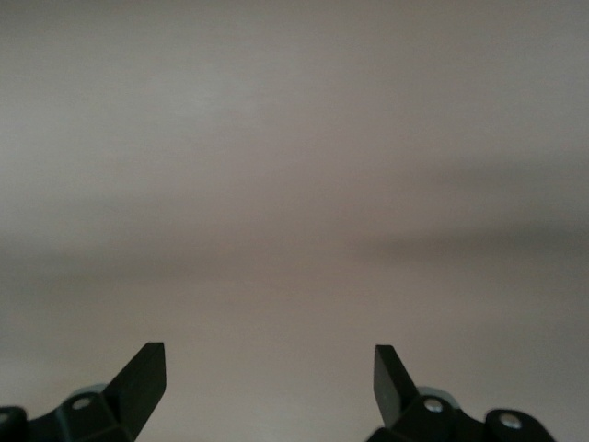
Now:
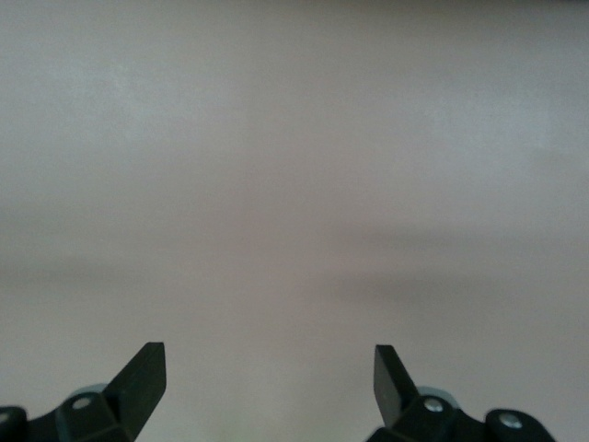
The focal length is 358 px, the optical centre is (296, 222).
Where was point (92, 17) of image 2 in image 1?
[211, 37]
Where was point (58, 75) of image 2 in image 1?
[186, 110]
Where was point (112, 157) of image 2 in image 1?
[252, 191]
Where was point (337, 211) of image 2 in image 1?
[539, 219]
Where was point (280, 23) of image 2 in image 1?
out of view
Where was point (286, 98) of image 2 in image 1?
[457, 81]
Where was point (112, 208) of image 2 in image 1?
[259, 246]
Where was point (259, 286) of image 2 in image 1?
[437, 319]
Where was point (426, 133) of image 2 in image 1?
out of view
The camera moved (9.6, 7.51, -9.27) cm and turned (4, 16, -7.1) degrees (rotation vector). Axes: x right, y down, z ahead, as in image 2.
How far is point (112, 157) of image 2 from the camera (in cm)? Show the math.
In image 1: (252, 191)
Lens distortion: small
Without the rotation = (252, 191) rotated by (-4, -16, 7.1) degrees = (148, 203)
Parallax in y = 203 − 157 = 46 px
Pixels from centre = 203 − 222 = -19 px
Depth = (focal length × move down − pixels from centre × move ahead) / parallax = (358 × 7.51 − (-19) × (-9.27)) / 46 = (2688.58 − 176.13) / 46 = 2512.45 / 46 = 54.6 cm
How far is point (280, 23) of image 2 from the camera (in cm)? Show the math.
In image 1: out of view, so can't triangulate
Estimated depth ≈ 52.2 cm
